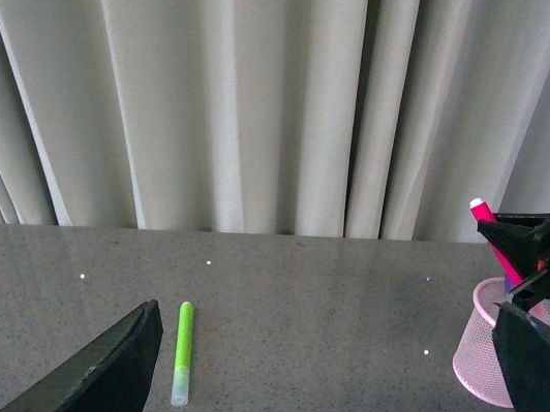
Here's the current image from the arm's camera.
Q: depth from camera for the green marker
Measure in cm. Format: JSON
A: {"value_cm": 44.9}
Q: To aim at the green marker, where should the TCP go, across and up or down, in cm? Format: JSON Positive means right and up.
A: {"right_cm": -11.9, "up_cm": -25.7}
